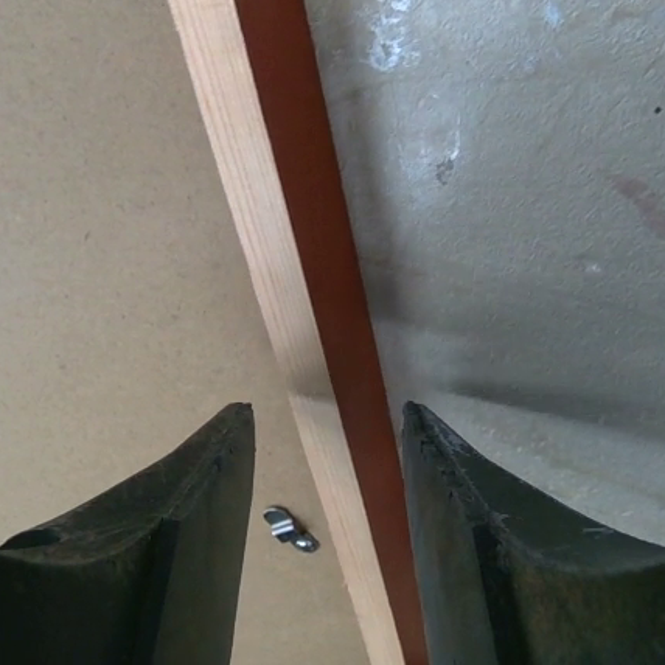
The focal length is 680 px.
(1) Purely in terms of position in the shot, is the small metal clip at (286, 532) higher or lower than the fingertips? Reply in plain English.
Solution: The small metal clip at (286, 532) is lower in the shot.
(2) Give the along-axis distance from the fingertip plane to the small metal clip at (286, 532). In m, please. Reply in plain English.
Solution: The remaining forward travel before the fingers are even with the small metal clip at (286, 532) is 0.006m.
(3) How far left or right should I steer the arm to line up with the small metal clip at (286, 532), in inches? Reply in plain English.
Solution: For the fingers to line up with the small metal clip at (286, 532), the hand should shift 0.5in to the left.
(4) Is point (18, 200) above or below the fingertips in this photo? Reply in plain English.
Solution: Point (18, 200) appears above the fingertips in the photo.
